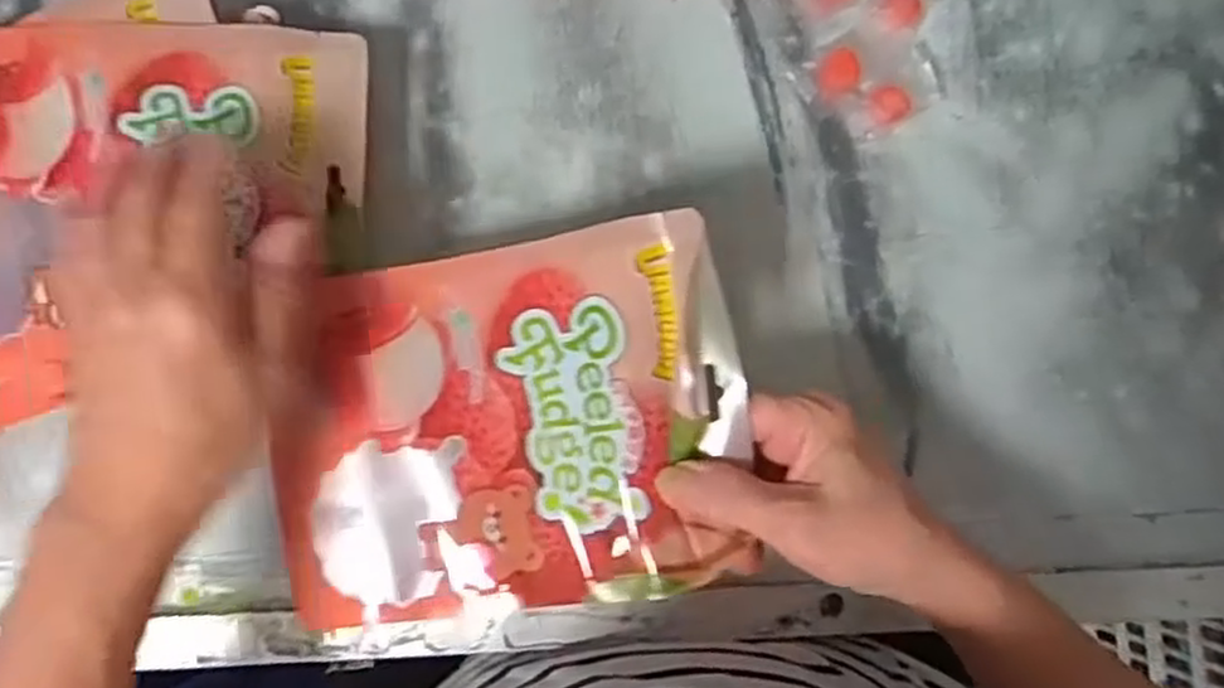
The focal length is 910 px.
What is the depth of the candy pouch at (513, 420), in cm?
39.7
